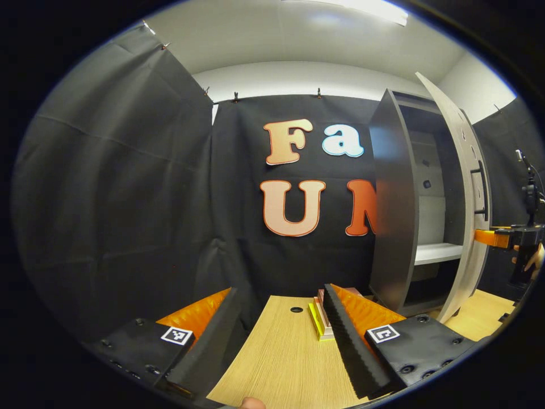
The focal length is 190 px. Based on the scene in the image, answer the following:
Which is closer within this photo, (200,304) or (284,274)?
(200,304)

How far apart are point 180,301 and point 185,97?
1086mm

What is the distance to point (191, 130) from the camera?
799 mm

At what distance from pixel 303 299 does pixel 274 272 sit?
0.749ft

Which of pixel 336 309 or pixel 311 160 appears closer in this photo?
pixel 336 309

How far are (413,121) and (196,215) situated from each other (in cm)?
113.6

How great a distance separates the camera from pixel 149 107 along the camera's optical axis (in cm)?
48.2

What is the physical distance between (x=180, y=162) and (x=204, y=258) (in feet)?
1.703

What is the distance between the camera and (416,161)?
2.107ft

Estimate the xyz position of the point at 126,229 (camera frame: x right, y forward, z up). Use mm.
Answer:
(-467, 438, -89)

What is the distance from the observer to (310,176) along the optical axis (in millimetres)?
905

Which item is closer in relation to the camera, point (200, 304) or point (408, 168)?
point (200, 304)

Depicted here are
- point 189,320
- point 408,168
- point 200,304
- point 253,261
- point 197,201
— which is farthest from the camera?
point 253,261

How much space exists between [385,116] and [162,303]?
1.148m

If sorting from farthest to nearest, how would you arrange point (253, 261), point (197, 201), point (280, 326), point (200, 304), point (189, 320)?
1. point (253, 261)
2. point (197, 201)
3. point (280, 326)
4. point (200, 304)
5. point (189, 320)

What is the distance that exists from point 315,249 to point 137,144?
93.5cm

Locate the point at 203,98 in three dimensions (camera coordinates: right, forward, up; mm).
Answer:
(-430, 876, 734)

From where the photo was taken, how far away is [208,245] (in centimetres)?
85.3

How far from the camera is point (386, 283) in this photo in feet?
1.609

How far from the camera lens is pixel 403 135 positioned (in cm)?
39.4

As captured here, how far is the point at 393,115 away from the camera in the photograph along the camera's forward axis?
0.429 metres

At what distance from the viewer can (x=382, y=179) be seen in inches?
24.45

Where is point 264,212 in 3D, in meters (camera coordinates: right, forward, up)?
(-0.043, 0.939, -0.048)
